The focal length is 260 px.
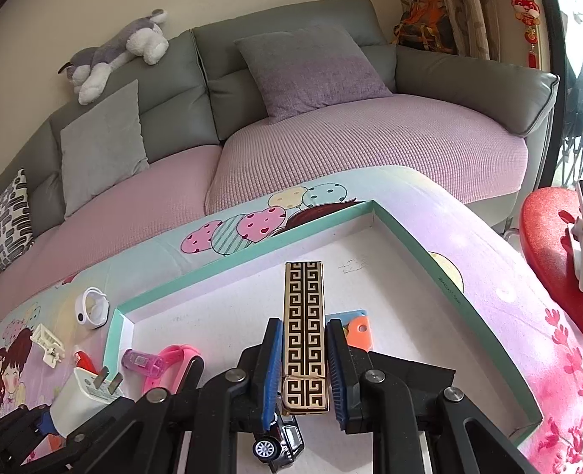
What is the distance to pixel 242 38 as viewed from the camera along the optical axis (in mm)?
756

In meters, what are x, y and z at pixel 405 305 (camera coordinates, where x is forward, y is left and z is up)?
(0.178, -0.086, -0.051)

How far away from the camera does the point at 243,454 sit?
0.409 feet

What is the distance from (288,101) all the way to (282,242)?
602 millimetres

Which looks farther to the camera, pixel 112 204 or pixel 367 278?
pixel 112 204

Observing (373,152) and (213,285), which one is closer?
(213,285)

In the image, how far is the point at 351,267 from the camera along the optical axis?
0.221 metres

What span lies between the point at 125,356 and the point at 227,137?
0.839 m

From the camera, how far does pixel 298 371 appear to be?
3.87 inches

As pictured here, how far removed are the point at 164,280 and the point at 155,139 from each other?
2.409 ft

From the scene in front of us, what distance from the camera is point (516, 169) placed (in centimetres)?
46.6

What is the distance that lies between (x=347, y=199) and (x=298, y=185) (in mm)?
102

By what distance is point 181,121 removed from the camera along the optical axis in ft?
2.674

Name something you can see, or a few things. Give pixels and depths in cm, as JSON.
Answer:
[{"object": "long gold-and-black patterned box", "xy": [304, 298], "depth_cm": 12.5}]

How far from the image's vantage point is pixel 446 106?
1.828ft

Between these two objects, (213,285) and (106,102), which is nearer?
(213,285)

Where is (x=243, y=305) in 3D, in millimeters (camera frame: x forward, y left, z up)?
(221, 43, -60)

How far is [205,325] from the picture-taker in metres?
0.215
